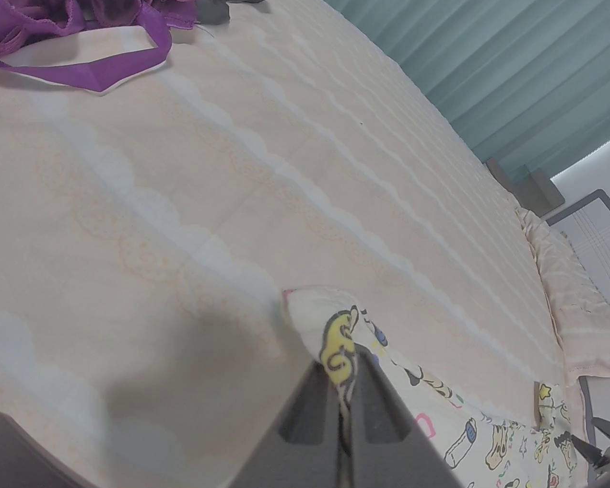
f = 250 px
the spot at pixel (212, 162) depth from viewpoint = 5 inches.
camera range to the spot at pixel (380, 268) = 7 inches.
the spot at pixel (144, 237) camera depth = 4 inches.
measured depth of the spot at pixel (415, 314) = 7 inches.
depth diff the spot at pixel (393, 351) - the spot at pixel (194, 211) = 1 inch.
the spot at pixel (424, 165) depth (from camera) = 13 inches.
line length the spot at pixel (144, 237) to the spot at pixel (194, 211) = 1 inch.
